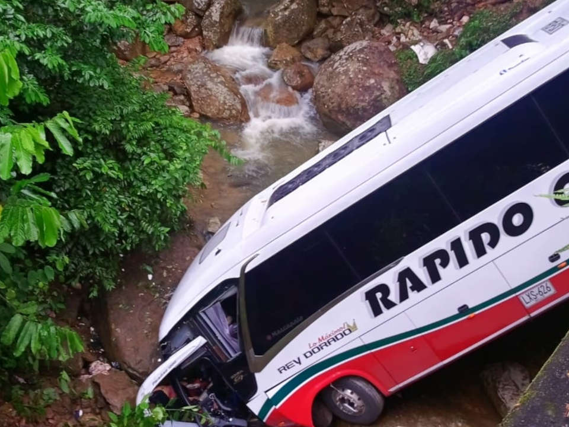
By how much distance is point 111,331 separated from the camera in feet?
20.8

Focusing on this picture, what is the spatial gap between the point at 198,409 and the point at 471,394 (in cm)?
262

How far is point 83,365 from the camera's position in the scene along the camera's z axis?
599 cm

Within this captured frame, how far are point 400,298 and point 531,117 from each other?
1722 mm

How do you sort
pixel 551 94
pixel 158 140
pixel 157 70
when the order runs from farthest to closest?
pixel 157 70, pixel 158 140, pixel 551 94

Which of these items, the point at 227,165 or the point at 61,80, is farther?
the point at 227,165

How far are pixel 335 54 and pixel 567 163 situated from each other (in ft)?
23.3

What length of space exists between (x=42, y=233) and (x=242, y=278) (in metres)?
2.02

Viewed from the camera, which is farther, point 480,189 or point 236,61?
point 236,61

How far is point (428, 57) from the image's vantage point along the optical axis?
10.0 meters

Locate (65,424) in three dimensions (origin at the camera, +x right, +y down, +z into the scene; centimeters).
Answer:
(-193, 186, 489)

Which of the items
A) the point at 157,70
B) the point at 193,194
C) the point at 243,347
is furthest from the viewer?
the point at 157,70

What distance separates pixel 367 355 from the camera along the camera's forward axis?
4.75m

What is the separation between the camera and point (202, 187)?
24.7ft

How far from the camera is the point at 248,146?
33.3 ft

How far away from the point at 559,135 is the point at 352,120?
590cm

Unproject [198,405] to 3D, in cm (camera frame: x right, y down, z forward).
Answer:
(-78, 175, 504)

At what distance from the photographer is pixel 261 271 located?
464cm

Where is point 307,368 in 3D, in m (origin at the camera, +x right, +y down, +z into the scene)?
(0.21, 1.36, 4.85)

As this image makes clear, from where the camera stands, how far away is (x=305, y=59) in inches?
470

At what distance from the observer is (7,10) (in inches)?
187

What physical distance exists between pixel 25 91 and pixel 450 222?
3.78 m

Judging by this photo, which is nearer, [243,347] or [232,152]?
[243,347]
